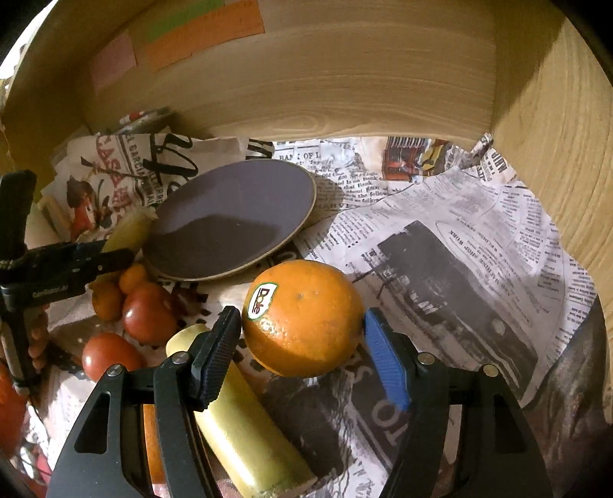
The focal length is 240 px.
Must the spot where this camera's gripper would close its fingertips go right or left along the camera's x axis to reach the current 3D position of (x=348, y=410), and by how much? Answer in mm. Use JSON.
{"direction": "right", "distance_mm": 25}

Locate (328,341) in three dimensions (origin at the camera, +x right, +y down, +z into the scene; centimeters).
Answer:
(1.3, 3.9, 10.0)

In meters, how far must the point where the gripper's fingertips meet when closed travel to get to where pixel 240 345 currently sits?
0.05

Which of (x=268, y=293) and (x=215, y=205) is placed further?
(x=215, y=205)

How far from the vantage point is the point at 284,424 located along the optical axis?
0.346ft

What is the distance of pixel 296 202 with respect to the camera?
0.728ft

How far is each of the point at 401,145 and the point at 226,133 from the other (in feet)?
0.88

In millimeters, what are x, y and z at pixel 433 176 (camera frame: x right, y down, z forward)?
(180, -105, 271)

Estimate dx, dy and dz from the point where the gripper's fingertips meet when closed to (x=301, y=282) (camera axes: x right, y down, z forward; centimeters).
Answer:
(0.0, -2.3, -1.6)

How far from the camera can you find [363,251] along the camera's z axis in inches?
7.42

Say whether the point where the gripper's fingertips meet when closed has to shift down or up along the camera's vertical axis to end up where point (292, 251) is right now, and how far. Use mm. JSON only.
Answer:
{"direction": "up", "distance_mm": 38}

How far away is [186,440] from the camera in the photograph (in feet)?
0.12

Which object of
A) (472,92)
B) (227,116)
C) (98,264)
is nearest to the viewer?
(98,264)

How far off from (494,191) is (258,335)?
32.0 cm

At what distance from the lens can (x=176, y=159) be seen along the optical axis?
294 millimetres

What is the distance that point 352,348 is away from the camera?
107mm

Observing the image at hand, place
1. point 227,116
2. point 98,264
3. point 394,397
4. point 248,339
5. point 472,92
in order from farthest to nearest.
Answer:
point 227,116
point 472,92
point 98,264
point 248,339
point 394,397

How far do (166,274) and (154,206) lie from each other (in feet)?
0.61

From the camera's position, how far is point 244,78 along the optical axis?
10.29 inches

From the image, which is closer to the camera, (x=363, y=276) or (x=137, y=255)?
(x=363, y=276)

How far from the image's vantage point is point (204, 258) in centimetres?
19.6

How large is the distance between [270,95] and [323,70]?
0.08 m

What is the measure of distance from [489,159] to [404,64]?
0.560ft

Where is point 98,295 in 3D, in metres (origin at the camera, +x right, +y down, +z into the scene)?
(-0.183, 0.038, 0.156)

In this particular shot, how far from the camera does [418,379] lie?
0.06m

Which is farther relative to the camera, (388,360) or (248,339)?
(248,339)

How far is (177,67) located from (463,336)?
472 mm
